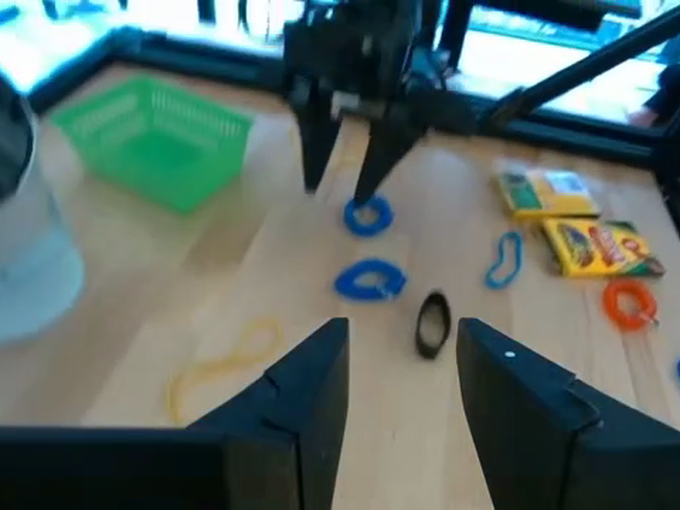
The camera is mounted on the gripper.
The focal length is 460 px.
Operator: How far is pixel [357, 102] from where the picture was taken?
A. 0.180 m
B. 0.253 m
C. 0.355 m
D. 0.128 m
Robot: C
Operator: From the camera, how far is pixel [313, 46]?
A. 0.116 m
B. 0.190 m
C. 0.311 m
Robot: C
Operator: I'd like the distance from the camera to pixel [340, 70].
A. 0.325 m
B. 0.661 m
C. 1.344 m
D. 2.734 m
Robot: A
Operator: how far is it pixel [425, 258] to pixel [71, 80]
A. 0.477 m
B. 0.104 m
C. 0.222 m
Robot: A
